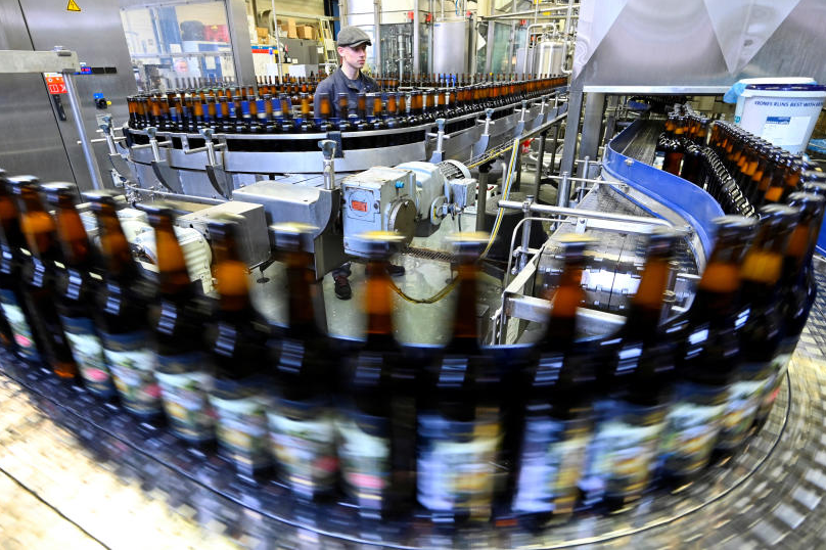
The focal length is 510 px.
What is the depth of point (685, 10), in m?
2.238
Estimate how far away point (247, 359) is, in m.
0.672
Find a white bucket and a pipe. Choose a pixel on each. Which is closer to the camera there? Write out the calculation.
White bucket: at (781, 112), depth ≈ 167.1 cm
Pipe: at (582, 213), depth ≈ 133.7 cm
Comparison: 133.7 < 167.1
Closer to the camera: pipe
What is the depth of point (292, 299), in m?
0.647
